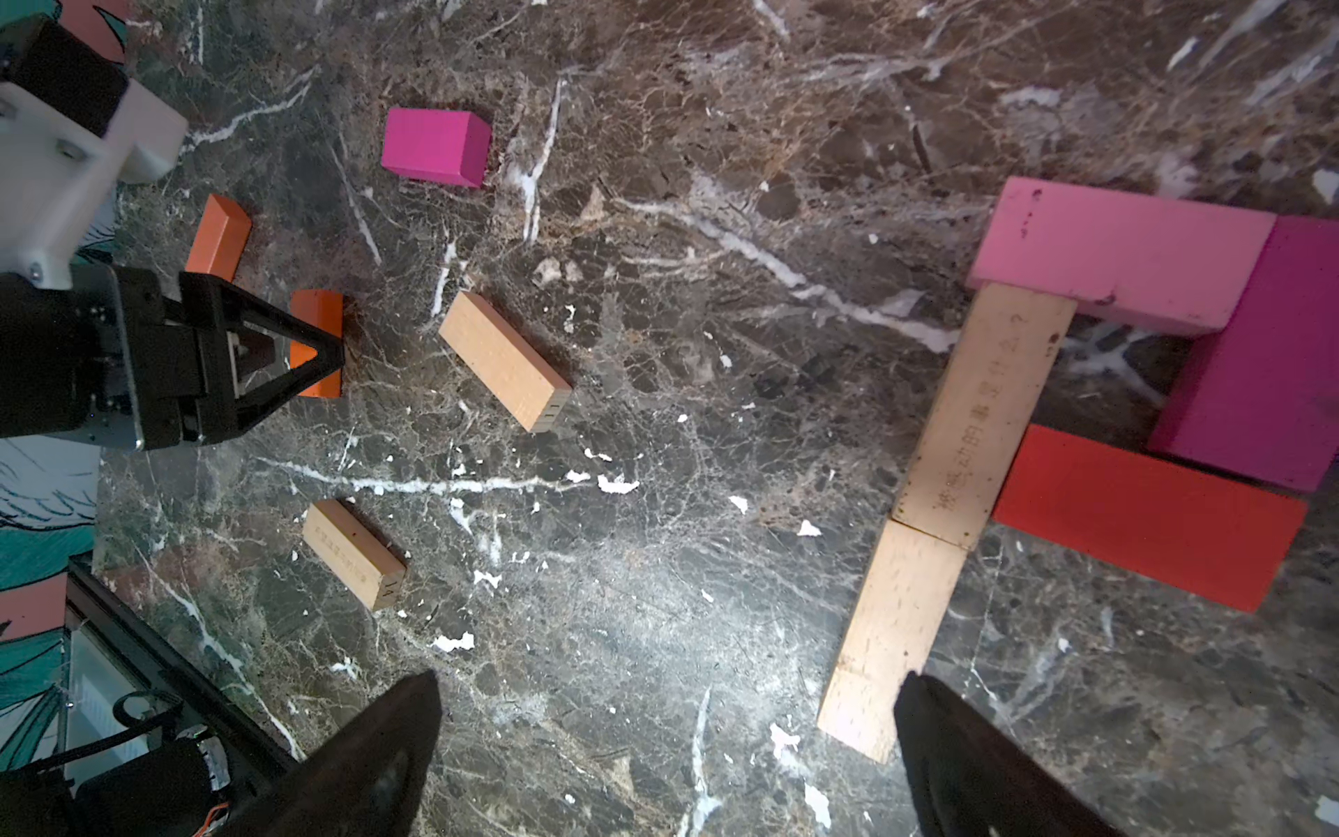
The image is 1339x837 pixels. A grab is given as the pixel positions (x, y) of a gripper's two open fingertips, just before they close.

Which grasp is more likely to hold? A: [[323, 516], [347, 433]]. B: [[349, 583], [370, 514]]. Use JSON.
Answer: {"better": "B", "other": "finger_hits_object"}

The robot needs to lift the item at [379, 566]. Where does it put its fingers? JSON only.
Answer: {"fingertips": [[339, 590], [379, 502]]}

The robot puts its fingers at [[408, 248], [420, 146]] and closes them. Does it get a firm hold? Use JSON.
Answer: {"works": false, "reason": "finger_hits_object"}

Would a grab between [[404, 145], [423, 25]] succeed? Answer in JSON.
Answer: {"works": false, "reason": "finger_hits_object"}

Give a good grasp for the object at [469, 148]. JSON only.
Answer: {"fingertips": [[434, 206], [451, 100]]}

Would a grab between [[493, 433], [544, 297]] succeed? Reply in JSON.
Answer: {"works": true}

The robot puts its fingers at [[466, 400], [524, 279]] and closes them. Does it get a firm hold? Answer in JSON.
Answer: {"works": true}

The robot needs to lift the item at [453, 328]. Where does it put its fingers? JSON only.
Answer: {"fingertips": [[487, 400], [536, 317]]}

